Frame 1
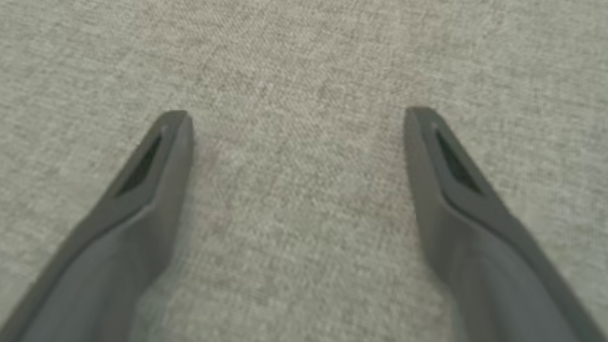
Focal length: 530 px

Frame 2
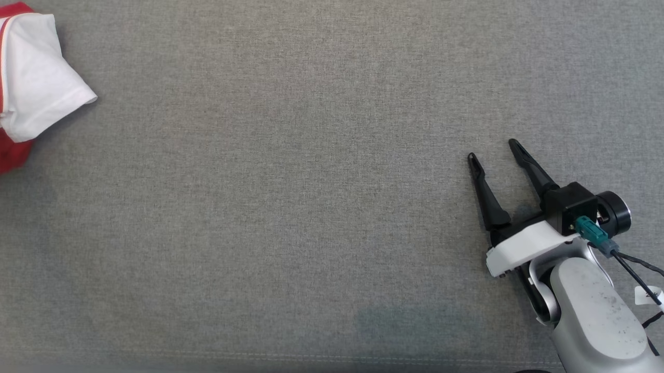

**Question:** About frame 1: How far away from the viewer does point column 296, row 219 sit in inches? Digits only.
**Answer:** 3.9

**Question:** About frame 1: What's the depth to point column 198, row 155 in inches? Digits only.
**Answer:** 4.2

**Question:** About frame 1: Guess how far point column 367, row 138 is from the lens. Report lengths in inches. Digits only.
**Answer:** 4.2

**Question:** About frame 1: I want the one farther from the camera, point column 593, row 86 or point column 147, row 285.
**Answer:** point column 593, row 86

